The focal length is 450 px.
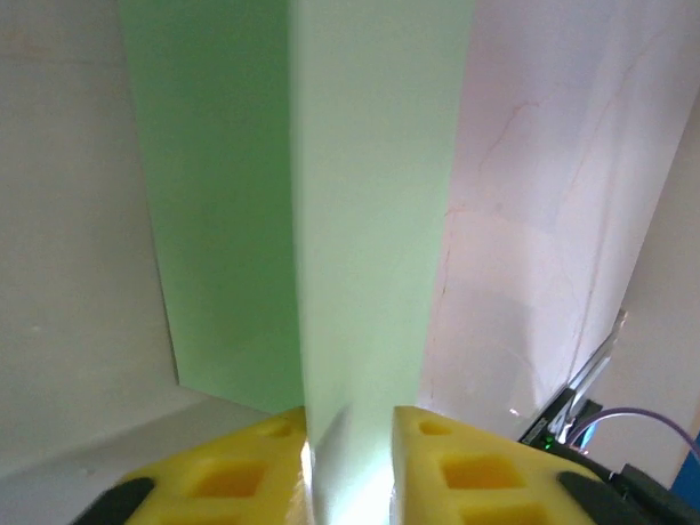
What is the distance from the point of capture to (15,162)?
65 mm

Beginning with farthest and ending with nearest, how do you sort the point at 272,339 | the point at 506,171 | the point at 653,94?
the point at 653,94 > the point at 506,171 > the point at 272,339

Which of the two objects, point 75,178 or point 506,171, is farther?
point 506,171

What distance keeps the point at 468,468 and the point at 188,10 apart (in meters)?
0.083

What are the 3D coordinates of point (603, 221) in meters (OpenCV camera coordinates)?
(0.193, -0.031, 0.341)

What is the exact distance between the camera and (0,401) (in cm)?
7.5

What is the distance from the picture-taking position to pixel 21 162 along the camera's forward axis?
0.065 meters

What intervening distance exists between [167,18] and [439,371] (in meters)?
0.178

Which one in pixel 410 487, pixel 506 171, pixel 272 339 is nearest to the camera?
pixel 410 487

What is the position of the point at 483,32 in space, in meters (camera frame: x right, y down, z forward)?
(0.042, -0.072, 0.140)

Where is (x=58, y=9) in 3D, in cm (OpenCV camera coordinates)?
(-4.1, -3.6, 6.3)

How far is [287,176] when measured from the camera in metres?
0.073

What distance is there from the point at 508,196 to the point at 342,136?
0.467 ft

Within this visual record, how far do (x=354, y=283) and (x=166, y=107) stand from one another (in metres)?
0.045

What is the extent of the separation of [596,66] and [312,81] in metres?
0.214

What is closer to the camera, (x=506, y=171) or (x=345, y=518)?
(x=345, y=518)

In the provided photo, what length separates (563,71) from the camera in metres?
0.195

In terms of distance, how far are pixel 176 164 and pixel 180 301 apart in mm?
28

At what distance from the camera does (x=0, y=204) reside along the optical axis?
0.215ft

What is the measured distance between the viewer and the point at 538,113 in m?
0.190

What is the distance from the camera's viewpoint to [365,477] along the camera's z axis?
11.0cm

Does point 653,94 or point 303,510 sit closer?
point 303,510

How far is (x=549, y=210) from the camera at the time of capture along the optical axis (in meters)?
0.241
